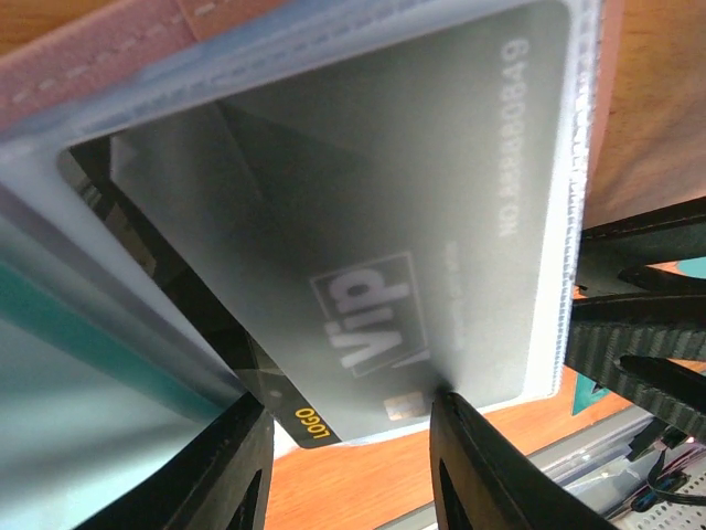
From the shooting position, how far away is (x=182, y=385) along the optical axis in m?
0.08

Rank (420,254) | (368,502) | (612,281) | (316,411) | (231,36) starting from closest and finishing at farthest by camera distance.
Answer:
(231,36) → (420,254) → (316,411) → (612,281) → (368,502)

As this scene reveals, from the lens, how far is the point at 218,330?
69 millimetres

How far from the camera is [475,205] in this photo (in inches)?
2.49

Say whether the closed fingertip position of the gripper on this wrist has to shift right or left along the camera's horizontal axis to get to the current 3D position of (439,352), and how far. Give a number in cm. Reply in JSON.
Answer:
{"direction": "right", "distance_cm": 1.7}

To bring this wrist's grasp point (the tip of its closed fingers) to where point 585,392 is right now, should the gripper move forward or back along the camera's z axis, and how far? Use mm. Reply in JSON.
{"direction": "forward", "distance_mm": 118}

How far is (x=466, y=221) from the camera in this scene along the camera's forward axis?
0.06 m

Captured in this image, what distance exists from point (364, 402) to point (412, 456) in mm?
94

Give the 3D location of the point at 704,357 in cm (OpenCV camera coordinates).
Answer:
(6.4, 1.7, 7.7)

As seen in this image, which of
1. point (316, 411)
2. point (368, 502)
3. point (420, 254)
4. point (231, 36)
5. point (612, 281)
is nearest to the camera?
point (231, 36)

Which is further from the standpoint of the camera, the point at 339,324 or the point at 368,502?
the point at 368,502

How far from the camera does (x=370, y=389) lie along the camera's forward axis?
0.290ft

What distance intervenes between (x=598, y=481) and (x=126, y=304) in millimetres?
471

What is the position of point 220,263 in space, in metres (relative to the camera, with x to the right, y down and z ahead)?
(-0.018, 0.000, 0.060)

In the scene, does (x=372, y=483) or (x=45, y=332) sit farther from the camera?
(x=372, y=483)

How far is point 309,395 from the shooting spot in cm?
8.6

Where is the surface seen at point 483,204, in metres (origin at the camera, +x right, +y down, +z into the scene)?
(0.020, -0.008, 0.063)

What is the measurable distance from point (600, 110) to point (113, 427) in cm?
11.6

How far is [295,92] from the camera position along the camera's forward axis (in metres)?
0.05

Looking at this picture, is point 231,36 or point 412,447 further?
point 412,447

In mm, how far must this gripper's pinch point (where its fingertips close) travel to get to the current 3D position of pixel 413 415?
15

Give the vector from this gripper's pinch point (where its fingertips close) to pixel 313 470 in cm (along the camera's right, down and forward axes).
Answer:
(-1.2, 3.4, 4.5)

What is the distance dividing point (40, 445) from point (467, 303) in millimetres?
83

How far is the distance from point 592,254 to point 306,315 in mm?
79

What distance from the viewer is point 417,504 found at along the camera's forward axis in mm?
218

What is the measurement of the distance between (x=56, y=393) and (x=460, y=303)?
0.07 m

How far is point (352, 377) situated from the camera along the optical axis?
3.31 inches
